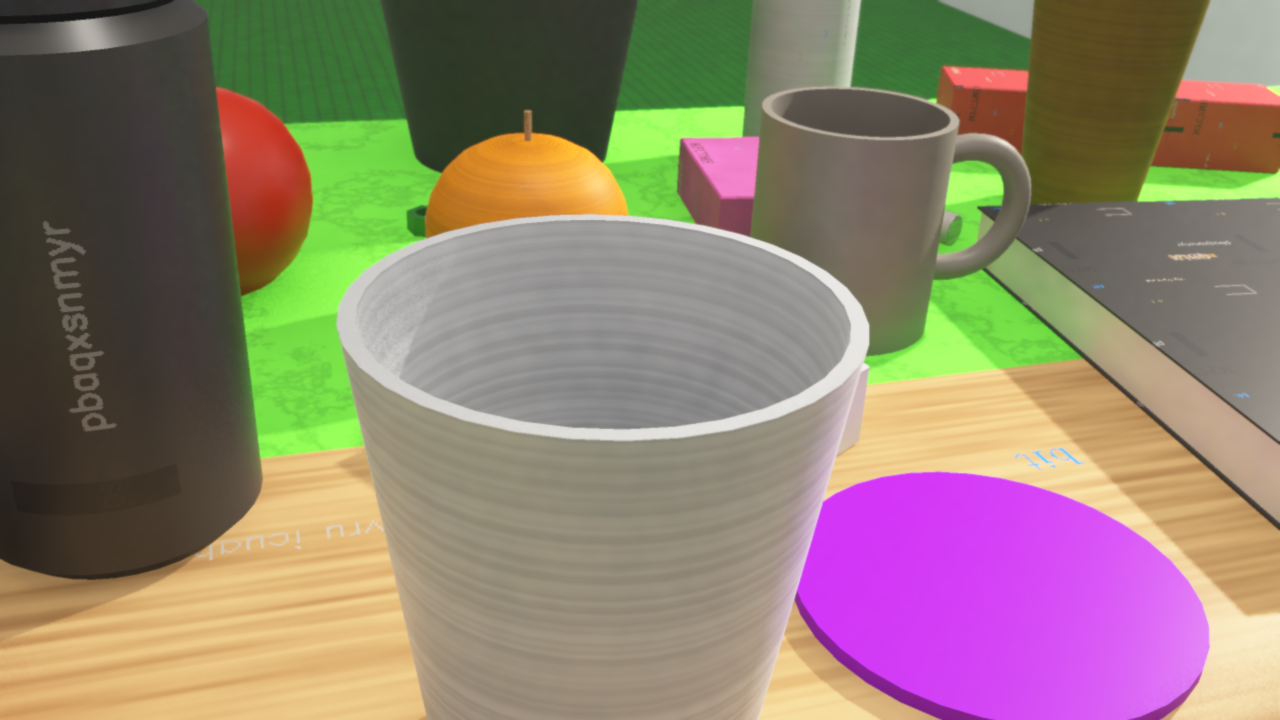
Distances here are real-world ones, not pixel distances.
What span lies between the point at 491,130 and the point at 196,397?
30.3 centimetres

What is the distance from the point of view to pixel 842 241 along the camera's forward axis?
40.8 centimetres

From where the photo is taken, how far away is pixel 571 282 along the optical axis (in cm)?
24.5

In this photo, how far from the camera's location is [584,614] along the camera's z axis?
18.4 cm

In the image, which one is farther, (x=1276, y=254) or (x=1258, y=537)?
(x=1276, y=254)

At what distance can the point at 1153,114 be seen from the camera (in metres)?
0.537

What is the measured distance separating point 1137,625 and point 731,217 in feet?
0.828

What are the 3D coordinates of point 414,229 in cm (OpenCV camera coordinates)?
(-9.6, -5.6, 51.1)

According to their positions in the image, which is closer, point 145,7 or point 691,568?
point 691,568

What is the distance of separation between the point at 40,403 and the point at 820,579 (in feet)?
0.620

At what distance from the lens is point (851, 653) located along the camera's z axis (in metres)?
0.279

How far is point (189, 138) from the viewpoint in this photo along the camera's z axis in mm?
266

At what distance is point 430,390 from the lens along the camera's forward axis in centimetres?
23.2

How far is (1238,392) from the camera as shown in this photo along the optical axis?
36.3cm

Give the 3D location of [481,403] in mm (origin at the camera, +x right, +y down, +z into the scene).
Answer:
(-32, 9, 244)

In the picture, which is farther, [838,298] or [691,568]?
[838,298]

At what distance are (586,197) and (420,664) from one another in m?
0.218
